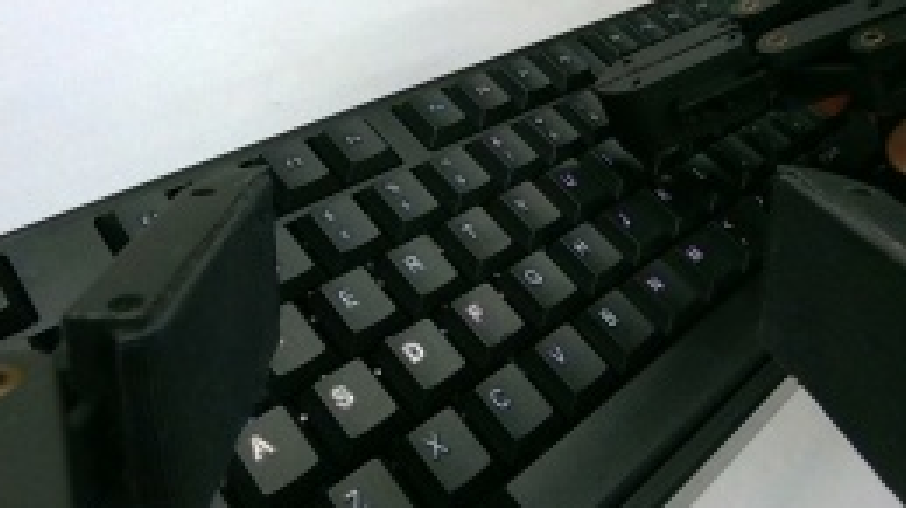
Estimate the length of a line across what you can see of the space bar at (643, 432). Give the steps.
Physical size ≈ 1.5 cm
Edges: (613, 400), (663, 454)
Apparent size = √((663 - 613)² + (454 - 400)²) = 74 px
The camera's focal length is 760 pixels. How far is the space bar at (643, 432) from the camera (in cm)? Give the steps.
Distance = focal length · physical size / apparent size = 760 · 1.5 / 74 = 15.4 cm
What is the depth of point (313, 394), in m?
0.155
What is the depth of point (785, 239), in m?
0.095
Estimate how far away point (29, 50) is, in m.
0.221
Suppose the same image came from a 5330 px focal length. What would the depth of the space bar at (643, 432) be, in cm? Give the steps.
Distance = focal length · physical size / apparent size = 5330 · 1.5 / 74 = 108.0 cm
